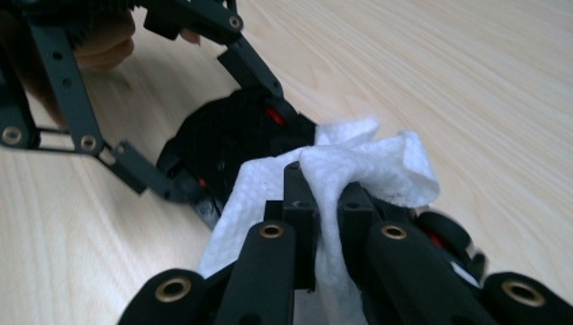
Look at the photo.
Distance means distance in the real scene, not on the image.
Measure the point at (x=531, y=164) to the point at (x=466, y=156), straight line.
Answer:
About 4 cm apart.
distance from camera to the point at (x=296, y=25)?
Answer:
I'd say 26 cm.
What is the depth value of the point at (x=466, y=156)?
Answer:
Its depth is about 18 cm.
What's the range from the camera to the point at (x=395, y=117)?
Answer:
Depth: 20 cm.
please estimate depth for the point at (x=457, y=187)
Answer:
Approximately 17 cm.
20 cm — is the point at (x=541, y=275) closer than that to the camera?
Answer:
Yes.
